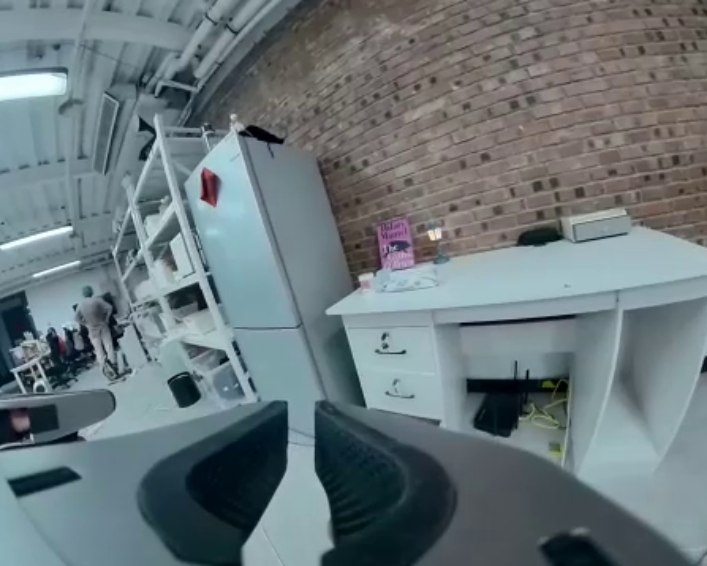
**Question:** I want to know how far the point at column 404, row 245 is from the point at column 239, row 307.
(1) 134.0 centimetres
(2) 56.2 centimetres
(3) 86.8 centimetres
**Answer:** 3

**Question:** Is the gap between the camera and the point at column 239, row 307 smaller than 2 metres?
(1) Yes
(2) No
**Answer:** 1

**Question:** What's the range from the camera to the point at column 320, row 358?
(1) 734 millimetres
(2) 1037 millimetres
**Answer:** 2

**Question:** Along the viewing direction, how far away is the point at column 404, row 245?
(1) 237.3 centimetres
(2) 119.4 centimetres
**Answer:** 2

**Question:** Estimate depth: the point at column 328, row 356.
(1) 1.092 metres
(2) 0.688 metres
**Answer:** 1

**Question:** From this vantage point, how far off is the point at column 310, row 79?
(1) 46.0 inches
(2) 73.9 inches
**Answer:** 1

